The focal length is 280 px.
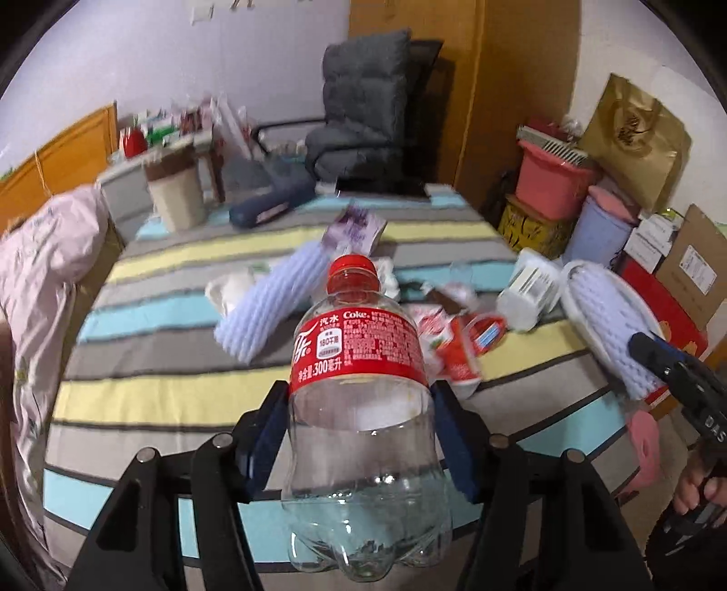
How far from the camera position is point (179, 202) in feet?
1.008

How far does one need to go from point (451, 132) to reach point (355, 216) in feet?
1.765

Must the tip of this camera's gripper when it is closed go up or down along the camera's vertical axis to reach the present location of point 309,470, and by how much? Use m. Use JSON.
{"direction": "down", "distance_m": 0.020}

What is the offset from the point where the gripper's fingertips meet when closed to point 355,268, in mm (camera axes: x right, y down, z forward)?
(-2, -60, 26)

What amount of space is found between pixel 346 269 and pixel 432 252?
19.9 cm

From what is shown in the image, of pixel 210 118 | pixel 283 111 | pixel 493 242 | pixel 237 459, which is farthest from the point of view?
pixel 283 111

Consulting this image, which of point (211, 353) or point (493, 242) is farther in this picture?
point (493, 242)

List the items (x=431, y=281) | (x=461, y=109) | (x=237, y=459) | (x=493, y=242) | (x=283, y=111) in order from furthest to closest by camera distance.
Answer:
(x=283, y=111) > (x=461, y=109) > (x=493, y=242) > (x=431, y=281) > (x=237, y=459)

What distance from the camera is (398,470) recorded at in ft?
0.269

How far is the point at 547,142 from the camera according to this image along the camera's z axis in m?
0.523

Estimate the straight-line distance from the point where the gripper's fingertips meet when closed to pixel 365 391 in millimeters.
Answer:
35

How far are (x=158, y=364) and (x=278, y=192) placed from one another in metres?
0.287

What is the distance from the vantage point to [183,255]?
30.5cm

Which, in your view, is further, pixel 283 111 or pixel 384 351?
pixel 283 111

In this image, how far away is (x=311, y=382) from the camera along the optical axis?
103 millimetres

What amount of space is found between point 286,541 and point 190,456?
10.4cm

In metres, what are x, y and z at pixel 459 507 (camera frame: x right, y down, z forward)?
(0.064, 0.124, 0.139)

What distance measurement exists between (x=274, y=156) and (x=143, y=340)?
71.6cm

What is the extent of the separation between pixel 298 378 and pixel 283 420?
1.8 cm

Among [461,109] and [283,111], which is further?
[283,111]

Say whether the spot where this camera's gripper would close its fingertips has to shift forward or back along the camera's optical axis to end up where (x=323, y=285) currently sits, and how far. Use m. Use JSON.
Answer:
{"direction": "forward", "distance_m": 0.086}

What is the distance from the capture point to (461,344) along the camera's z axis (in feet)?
0.625

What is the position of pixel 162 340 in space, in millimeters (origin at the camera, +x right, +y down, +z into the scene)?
(-185, 26, 215)

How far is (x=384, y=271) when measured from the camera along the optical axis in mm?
243

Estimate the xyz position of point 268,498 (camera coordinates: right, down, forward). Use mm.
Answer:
(-57, 116, 140)

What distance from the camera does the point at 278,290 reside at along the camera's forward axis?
200 mm

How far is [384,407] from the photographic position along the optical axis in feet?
0.309
